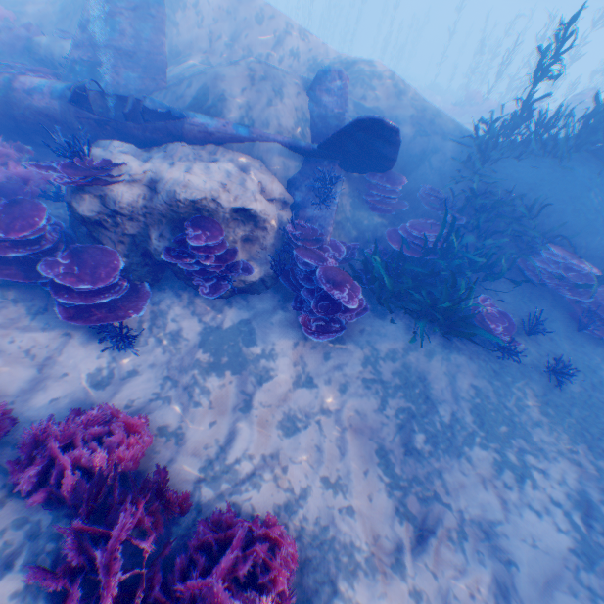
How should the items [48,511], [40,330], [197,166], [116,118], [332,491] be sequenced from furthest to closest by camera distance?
[116,118] > [197,166] > [40,330] > [332,491] > [48,511]

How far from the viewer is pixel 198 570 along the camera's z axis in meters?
3.10

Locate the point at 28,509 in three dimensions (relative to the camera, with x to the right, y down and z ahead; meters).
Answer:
(-2.96, 2.25, 3.42)

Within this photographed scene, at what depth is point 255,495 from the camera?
14.0 feet

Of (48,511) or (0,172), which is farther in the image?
(0,172)

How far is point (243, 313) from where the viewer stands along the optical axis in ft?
21.4

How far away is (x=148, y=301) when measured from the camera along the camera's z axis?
5925 mm

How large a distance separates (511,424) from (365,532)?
10.5ft

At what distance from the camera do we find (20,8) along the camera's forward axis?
12246 mm

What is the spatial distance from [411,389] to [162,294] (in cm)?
526

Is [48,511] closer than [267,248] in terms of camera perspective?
Yes

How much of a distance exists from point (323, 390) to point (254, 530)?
2.65m

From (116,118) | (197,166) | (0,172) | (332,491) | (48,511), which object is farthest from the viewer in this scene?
(116,118)

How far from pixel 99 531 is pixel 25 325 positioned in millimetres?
3761

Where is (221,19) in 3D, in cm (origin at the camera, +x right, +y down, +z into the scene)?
(-282, -996, 1100)

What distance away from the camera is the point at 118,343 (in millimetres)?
5569

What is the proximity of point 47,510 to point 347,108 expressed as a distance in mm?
9526

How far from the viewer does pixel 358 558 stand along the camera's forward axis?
3973mm

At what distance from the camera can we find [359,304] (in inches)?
244

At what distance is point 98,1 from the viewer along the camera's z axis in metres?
8.87

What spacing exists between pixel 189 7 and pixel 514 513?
16.8 m

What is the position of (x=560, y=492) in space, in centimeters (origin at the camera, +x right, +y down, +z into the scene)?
(389, 287, 470)

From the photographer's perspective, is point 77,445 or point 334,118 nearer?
point 77,445
